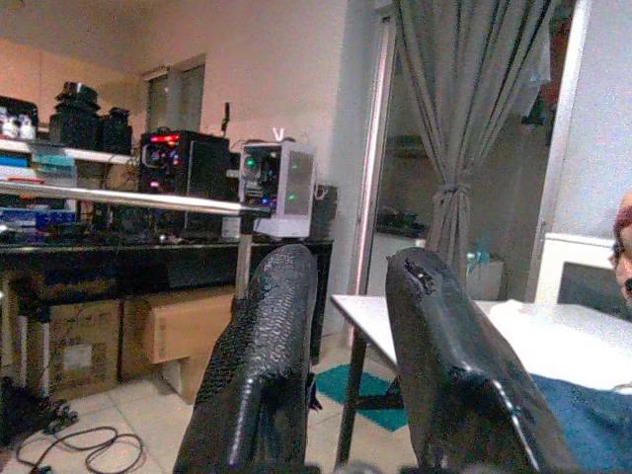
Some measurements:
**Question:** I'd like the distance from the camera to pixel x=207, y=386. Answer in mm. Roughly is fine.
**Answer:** Approximately 62 millimetres.

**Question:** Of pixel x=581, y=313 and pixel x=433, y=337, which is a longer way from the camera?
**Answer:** Looks like pixel x=581, y=313.

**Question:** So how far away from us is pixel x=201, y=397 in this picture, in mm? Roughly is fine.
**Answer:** I'd estimate 62 millimetres.

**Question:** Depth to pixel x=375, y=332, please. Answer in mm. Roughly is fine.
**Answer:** About 760 millimetres from the camera.

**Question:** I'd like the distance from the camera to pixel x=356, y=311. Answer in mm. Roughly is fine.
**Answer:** I'd say 862 millimetres.

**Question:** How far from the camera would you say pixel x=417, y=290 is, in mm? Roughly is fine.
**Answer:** It's roughly 77 millimetres from the lens.

